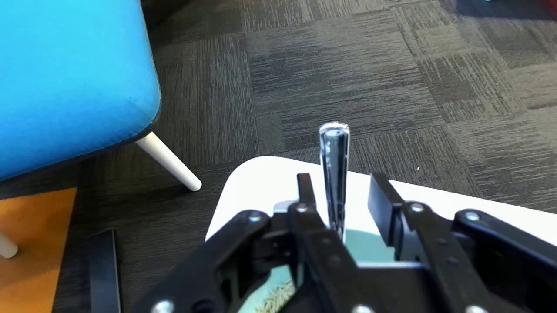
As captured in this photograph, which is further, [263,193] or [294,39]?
[294,39]

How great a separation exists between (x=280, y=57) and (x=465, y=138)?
74.7 centimetres

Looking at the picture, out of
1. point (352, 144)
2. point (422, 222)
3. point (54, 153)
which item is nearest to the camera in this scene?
point (422, 222)

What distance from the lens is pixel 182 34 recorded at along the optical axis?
4.684 feet

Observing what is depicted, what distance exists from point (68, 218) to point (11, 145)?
1.650 feet

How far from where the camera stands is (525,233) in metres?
0.109

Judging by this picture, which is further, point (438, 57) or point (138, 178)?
point (438, 57)

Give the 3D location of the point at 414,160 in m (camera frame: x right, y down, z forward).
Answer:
(0.427, 0.010, 1.026)

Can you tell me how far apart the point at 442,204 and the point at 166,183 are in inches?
37.82

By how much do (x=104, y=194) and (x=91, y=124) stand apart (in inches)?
20.71

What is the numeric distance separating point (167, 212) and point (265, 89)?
57.4 centimetres

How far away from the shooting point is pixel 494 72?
45.57 inches

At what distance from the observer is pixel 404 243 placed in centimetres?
11.8

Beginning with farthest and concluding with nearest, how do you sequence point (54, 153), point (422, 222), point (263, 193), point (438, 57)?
point (438, 57)
point (54, 153)
point (263, 193)
point (422, 222)

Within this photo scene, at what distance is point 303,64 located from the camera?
4.198 ft

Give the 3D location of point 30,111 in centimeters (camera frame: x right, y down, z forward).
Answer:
(-47.2, -8.6, 60.3)

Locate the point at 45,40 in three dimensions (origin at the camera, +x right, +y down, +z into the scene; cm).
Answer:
(-51.0, -25.4, 69.3)

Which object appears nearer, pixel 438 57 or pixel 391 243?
pixel 391 243

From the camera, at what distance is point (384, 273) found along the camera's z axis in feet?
0.306

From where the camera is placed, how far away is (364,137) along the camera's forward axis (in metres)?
1.089

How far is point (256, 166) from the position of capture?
11.89 inches

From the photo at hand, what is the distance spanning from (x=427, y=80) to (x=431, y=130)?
0.732 feet

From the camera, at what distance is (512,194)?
0.942m
